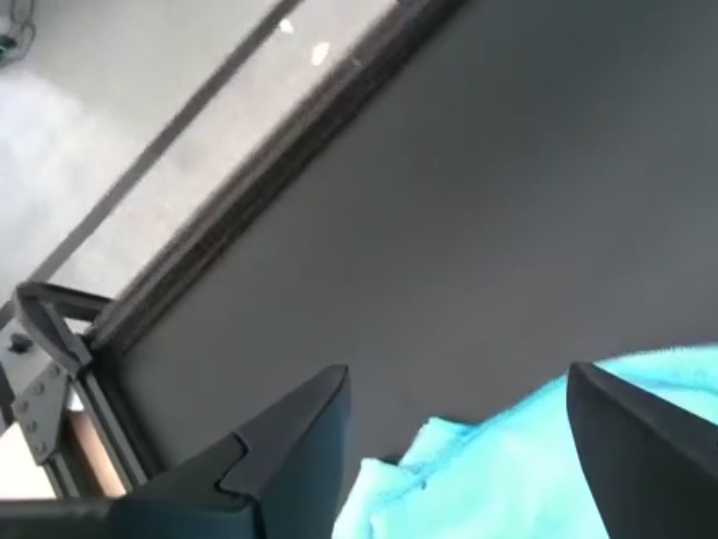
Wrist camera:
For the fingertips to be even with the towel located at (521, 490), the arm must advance 0.129 metres.
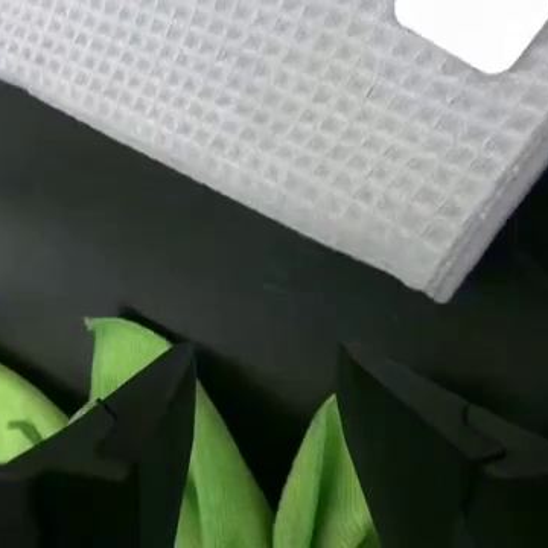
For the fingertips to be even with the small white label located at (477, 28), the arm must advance 0.045 metres.
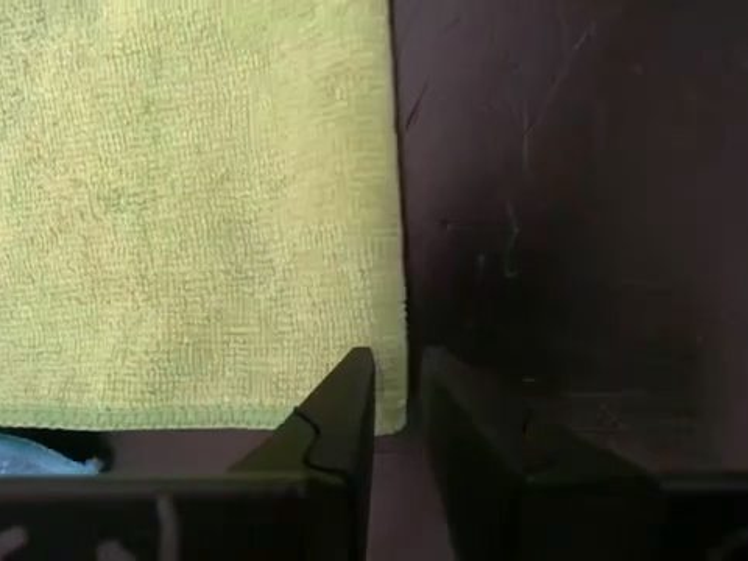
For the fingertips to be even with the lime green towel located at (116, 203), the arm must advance 0.031 metres.
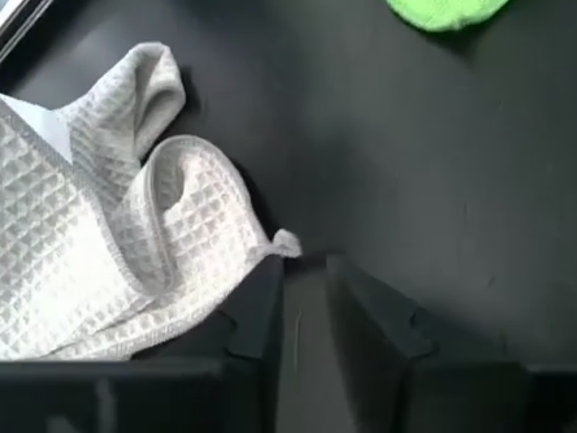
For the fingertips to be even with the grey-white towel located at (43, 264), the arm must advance 0.060 metres.
